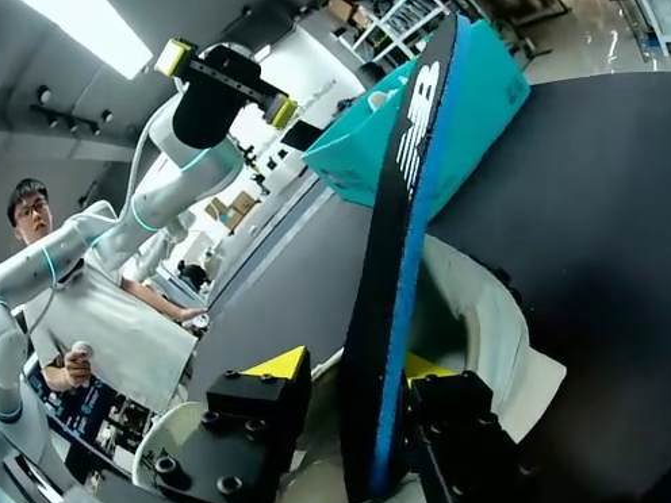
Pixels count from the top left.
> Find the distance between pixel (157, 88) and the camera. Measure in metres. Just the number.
3.333
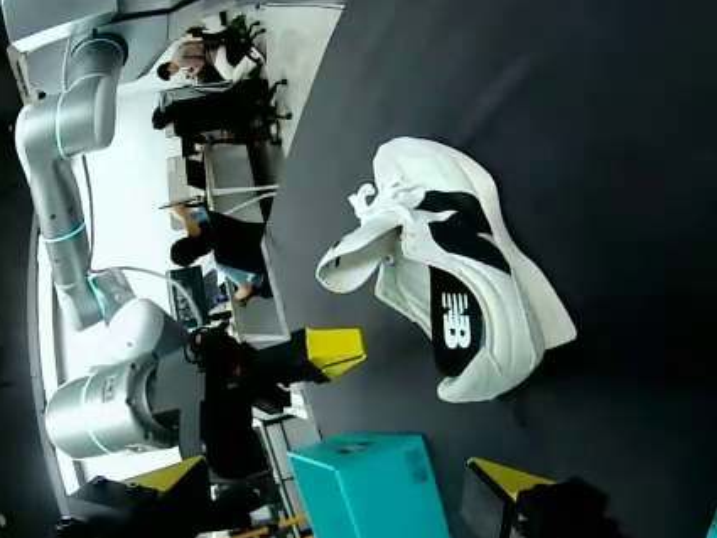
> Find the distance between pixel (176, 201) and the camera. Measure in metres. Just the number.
3.242
